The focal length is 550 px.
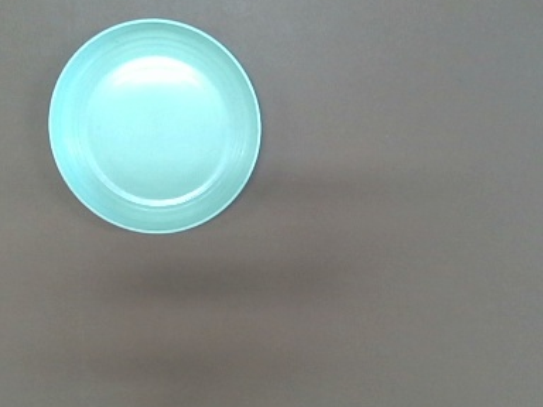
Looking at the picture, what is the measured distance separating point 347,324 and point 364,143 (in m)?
0.19

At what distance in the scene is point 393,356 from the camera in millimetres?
610

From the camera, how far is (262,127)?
1.787 ft

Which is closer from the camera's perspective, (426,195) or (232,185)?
(232,185)

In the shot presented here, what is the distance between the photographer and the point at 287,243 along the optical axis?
57.1 cm

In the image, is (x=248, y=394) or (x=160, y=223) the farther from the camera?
(x=248, y=394)

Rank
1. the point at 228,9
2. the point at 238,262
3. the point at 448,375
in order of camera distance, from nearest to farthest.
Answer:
1. the point at 228,9
2. the point at 238,262
3. the point at 448,375

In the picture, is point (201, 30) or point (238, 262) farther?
point (238, 262)

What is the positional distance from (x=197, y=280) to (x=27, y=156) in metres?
0.21

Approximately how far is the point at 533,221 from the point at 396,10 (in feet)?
0.84

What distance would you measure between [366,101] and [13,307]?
42.2 centimetres

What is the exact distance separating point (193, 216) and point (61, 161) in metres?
0.14

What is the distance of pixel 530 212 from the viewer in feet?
1.95

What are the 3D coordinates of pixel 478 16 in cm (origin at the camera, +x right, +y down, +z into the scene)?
(19.1, -17.3, 54.6)

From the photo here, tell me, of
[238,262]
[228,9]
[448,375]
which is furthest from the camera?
[448,375]

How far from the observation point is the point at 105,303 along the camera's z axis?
56.3cm

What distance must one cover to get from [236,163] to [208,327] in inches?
7.16

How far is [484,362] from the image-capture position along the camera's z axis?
0.62 metres

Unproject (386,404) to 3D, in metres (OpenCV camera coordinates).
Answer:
(0.129, 0.229, 0.622)

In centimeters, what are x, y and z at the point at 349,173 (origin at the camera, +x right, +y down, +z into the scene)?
(7.7, -2.9, 56.3)

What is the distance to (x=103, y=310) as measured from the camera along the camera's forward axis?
564 millimetres

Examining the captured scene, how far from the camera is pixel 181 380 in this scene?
590 millimetres

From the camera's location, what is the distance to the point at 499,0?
21.48 inches
